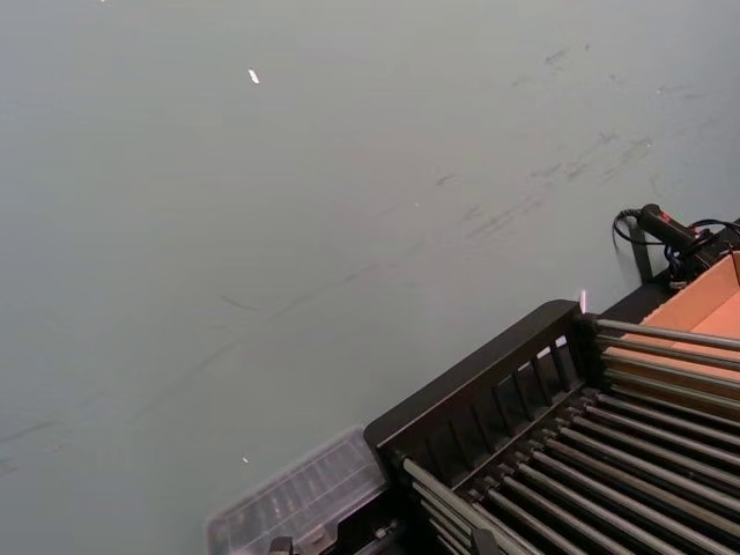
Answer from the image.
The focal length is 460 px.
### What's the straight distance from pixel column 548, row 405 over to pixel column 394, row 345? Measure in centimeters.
Approx. 15.0cm

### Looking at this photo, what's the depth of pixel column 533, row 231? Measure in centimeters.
Approx. 50.3cm

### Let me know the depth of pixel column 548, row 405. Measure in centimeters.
Approx. 41.0cm

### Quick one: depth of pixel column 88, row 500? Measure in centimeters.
Approx. 37.7cm

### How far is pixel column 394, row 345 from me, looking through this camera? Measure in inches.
Approx. 17.8in

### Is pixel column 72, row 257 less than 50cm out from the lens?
Yes

